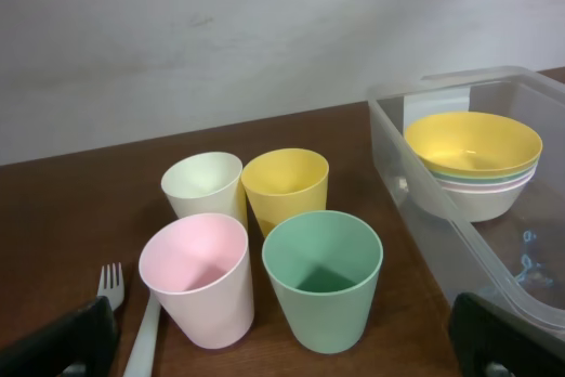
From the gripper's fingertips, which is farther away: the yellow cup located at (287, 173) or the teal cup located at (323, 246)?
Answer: the yellow cup
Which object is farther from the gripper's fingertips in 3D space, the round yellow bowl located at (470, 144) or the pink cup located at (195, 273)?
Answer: the round yellow bowl
